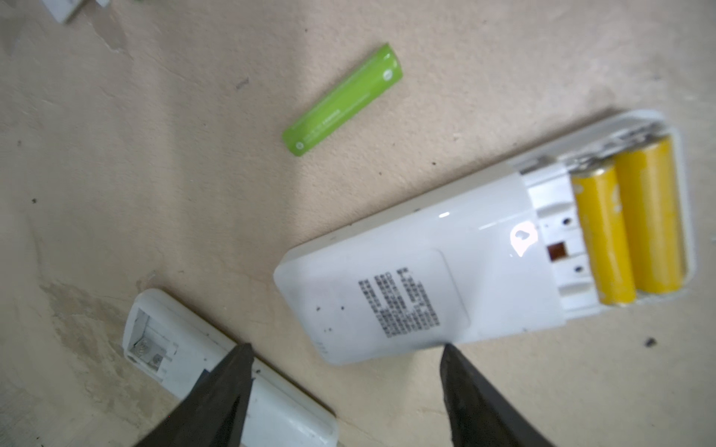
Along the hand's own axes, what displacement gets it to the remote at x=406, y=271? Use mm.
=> 22 mm right, 34 mm up, 6 mm forward
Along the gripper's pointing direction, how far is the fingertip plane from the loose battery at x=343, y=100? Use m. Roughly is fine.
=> 0.02 m
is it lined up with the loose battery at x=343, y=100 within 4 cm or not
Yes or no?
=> No
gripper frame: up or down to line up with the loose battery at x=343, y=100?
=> Up
